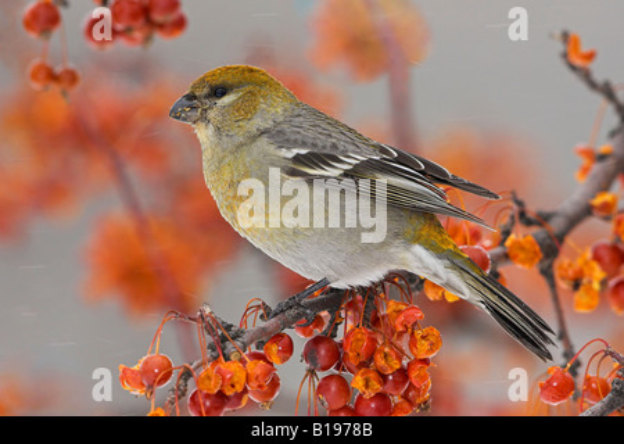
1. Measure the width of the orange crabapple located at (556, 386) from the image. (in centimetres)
1.7 centimetres.
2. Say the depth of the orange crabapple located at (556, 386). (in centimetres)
48.8 centimetres.
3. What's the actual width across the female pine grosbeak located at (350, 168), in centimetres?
7.4 centimetres.
